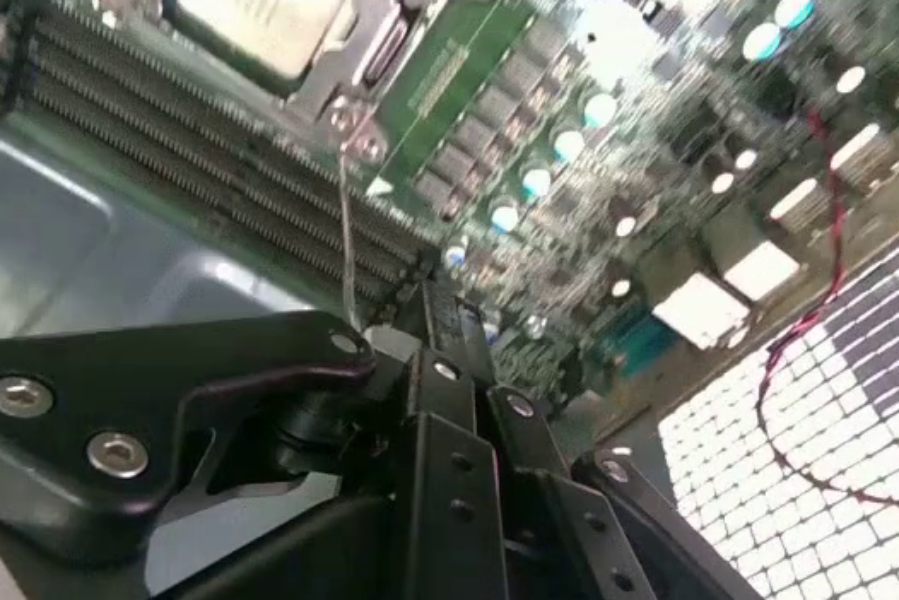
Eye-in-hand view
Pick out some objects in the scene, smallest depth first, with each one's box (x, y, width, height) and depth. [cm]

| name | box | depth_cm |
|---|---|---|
| black memory slot | [29, 3, 405, 264] | 20.1 |
| black memory slot | [19, 72, 376, 232] | 22.9 |

